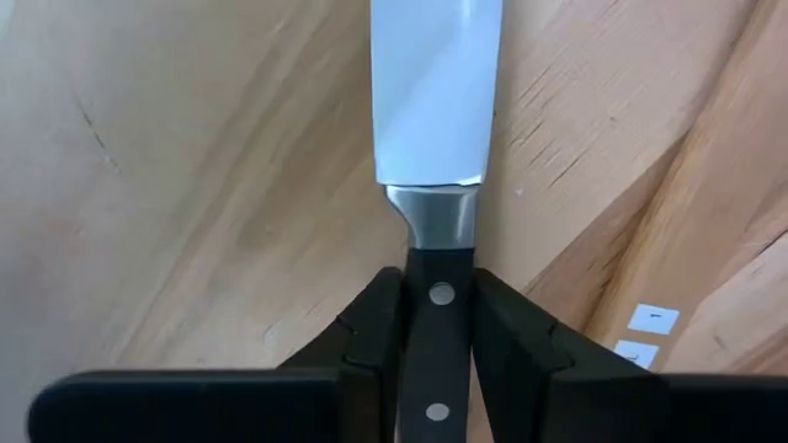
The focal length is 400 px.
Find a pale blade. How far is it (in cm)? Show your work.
Position in the image: (436, 36)
Edge pixels: (373, 92), (494, 92)
Apparent span = 494 - 373 = 121 px
Physical span ~ 2.4 cm
Depth = focal length * physical span / apparent span = 400 * 2.4 / 121 = 7.9 cm
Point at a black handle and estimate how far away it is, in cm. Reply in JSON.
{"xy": [438, 270], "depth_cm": 9.1}
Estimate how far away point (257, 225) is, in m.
0.10
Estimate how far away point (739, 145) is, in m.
0.09
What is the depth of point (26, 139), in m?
0.09
